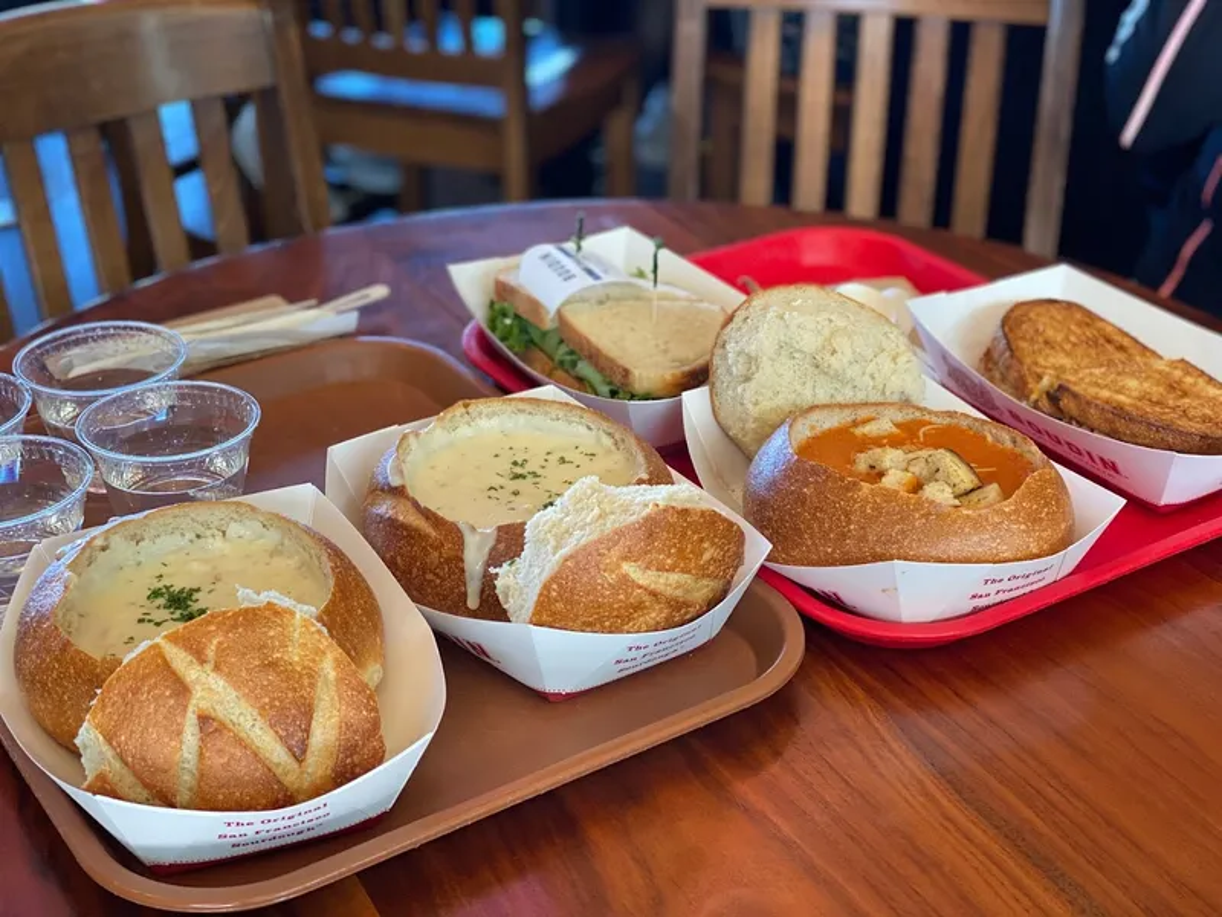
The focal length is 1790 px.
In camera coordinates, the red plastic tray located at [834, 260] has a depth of 124 centimeters.
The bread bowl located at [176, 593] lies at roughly 78 centimeters from the camera.
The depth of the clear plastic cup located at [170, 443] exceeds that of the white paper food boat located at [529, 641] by 18 centimeters.
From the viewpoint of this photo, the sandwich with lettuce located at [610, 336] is 109 centimeters away.
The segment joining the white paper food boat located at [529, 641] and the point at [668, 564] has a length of 7 centimeters.
